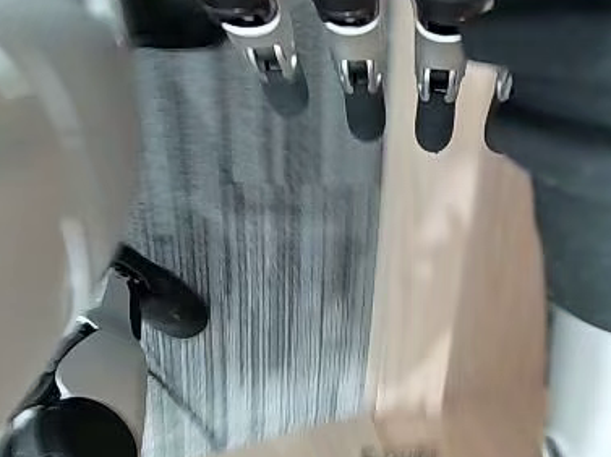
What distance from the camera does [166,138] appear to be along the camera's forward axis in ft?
2.137

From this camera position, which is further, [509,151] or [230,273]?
[230,273]

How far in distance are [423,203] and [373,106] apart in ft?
1.584

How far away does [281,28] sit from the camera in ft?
0.529

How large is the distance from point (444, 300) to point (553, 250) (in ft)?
2.202

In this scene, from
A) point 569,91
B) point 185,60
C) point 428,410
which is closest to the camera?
point 569,91

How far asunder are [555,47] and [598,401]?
4.7 cm

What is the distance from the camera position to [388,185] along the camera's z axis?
680 millimetres

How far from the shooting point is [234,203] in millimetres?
689

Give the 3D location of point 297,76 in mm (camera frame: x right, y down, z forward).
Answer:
(-2, -52, 184)

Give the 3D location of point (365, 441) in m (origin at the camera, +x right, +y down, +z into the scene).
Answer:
(0.086, 0.308, 0.716)

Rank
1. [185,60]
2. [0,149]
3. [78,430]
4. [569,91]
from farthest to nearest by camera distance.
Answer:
[185,60] > [78,430] > [0,149] > [569,91]

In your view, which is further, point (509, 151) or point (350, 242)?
point (350, 242)

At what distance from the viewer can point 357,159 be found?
690mm

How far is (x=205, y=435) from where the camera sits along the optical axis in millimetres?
793

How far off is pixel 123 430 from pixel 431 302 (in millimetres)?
441

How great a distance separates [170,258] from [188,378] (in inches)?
7.29

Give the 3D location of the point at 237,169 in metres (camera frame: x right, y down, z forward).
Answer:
(-0.082, -0.073, 0.674)

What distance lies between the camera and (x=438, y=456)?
0.668 metres

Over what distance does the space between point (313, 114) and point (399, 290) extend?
0.854ft

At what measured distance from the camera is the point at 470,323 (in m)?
0.723

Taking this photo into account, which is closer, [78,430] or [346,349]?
[78,430]

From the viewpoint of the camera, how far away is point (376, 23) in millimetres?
159
